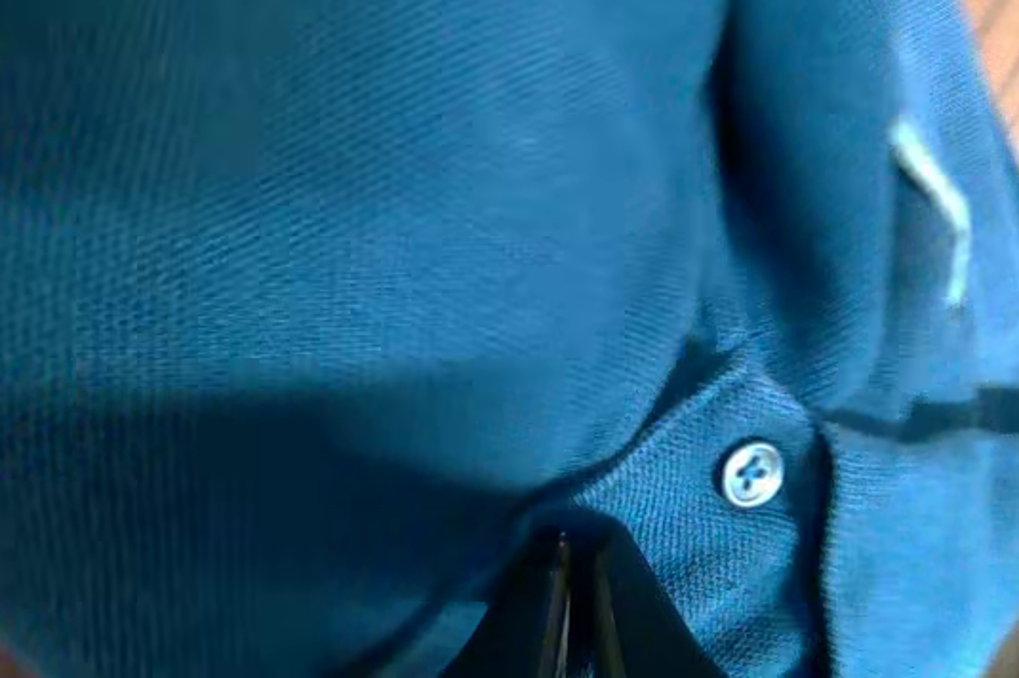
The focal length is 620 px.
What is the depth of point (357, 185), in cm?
7.4
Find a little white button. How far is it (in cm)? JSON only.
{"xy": [753, 475], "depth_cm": 10.4}
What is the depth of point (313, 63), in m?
0.072
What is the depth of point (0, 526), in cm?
6.5
